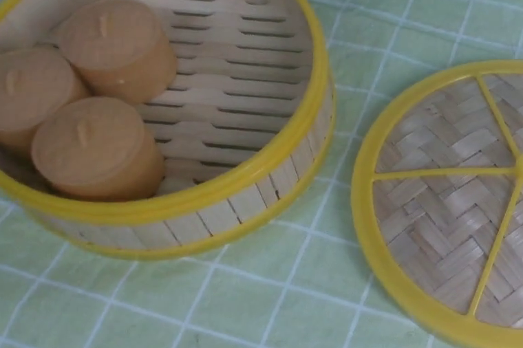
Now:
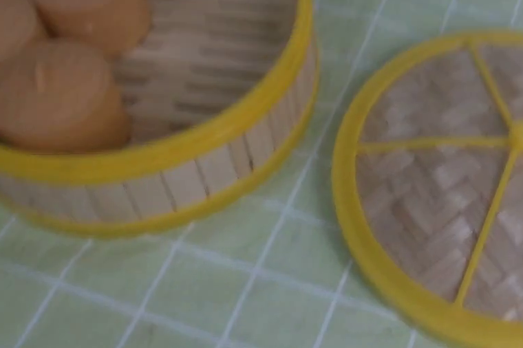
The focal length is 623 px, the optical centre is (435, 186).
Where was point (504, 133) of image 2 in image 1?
[510, 163]
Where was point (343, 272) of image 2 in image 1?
[365, 286]
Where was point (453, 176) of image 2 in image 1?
[464, 202]
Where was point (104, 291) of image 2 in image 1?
[151, 312]
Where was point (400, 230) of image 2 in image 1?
[416, 253]
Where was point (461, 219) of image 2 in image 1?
[472, 241]
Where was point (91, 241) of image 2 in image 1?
[137, 265]
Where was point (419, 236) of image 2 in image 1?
[433, 259]
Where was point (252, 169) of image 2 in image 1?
[278, 198]
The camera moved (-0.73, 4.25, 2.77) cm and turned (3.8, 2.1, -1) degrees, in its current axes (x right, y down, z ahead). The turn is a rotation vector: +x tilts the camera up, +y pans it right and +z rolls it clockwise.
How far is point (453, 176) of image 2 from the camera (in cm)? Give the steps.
In image 1: (464, 202)
Lens distortion: small
With the camera's turn undone = (464, 202) rotated by (-3.8, -2.1, 1) degrees = (441, 244)
Disparity in y = 244 − 176 = 68 px
Pixels from centre = 244 − 186 = 58 px
Depth = (focal length × move down − pixels from centre × move ahead) ÷ disparity = (623 × 4.25 − 58 × 2.77) ÷ 68 = (2647.75 − 160.66) ÷ 68 = 2487.09 ÷ 68 = 36.6 cm
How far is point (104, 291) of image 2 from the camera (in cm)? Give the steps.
In image 1: (151, 312)
Lens distortion: small
With the camera's turn undone = (151, 312) rotated by (-3.8, -2.1, 1) degrees = (116, 353)
Disparity in y = 353 − 291 = 62 px
Pixels from centre = 353 − 186 = 167 px
Depth = (focal length × move down − pixels from centre × move ahead) ÷ disparity = (623 × 4.25 − 167 × 2.77) ÷ 62 = (2647.75 − 462.59) ÷ 62 = 2185.16 ÷ 62 = 35.2 cm
